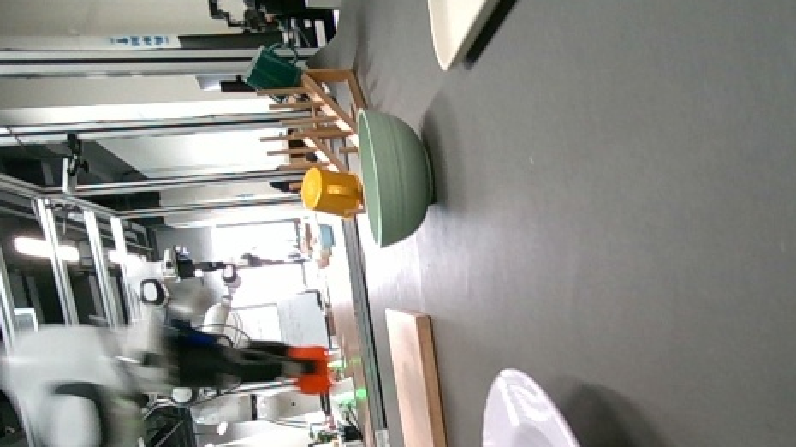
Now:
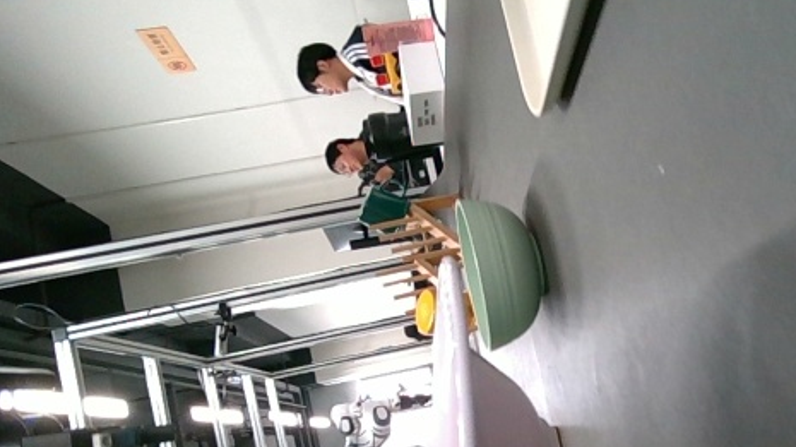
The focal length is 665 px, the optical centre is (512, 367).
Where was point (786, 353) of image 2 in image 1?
[589, 311]
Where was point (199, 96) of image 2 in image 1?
out of view
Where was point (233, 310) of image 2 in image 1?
[82, 142]
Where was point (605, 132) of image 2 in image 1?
[497, 107]
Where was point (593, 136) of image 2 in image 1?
[488, 103]
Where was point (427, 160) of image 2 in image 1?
[317, 21]
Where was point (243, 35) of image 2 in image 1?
out of view
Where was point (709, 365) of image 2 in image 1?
[547, 304]
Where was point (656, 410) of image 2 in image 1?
[510, 324]
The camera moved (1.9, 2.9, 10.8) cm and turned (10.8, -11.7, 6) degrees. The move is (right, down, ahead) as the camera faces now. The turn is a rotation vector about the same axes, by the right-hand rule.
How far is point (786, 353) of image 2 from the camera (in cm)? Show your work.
In image 1: (589, 311)
Lens distortion: small
With the camera's turn undone = (589, 311) rotated by (-10.8, 11.7, -6) degrees = (732, 422)
Shift in y = 422 - 353 = 69 px
Pixels from centre = 422 - 367 = 55 px
Depth = (focal length * move down - pixels from centre * move ahead) / shift = (665 * 2.9 - 55 * 10.8) / 69 = (1928.5 - 594) / 69 = 1334.5 / 69 = 19.3 cm
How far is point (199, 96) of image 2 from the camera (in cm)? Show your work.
In image 1: out of view, so can't triangulate
Estimated depth ~ 396.4 cm
